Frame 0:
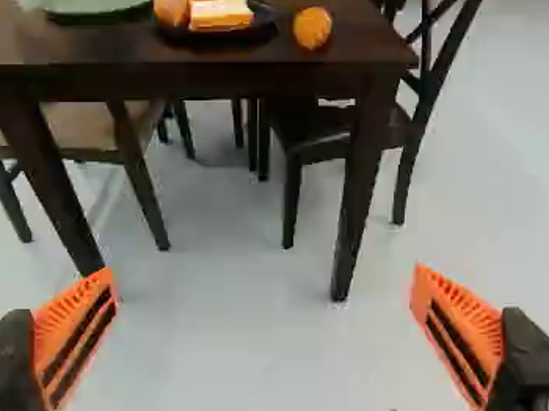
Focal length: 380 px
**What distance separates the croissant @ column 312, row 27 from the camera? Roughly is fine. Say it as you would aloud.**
Sixty-five centimetres

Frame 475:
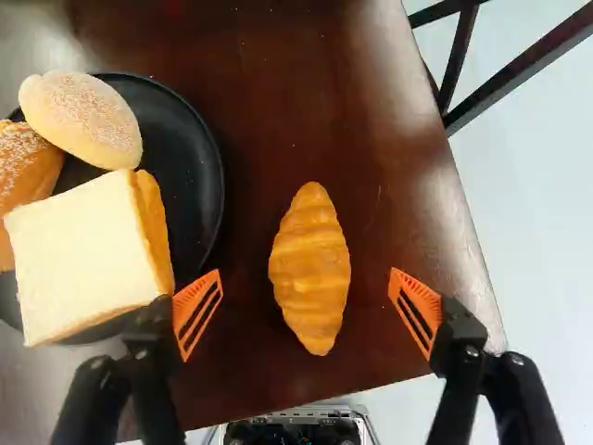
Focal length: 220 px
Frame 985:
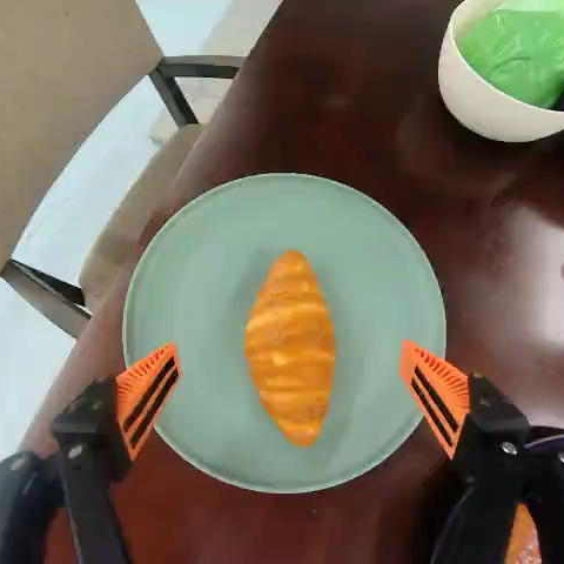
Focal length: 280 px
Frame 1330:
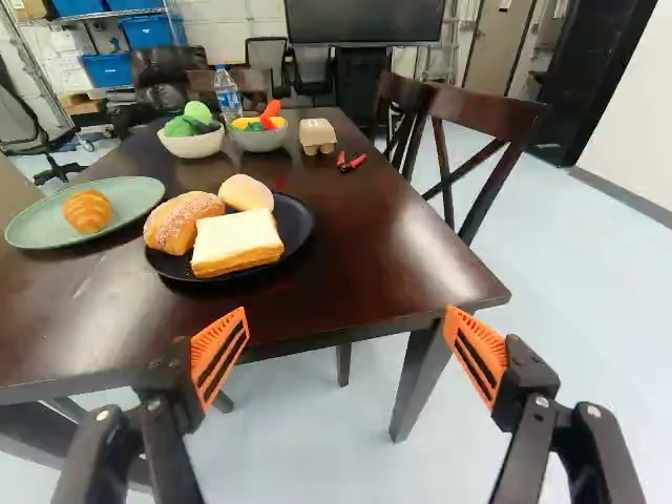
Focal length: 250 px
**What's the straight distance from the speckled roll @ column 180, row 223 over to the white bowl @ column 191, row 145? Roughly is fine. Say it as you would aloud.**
Forty-one centimetres

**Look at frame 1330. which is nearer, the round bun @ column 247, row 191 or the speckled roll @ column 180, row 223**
The speckled roll

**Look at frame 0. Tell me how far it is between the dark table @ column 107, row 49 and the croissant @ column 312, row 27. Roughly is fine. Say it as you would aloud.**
Thirty-six centimetres

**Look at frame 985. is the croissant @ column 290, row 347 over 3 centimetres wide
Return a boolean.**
True

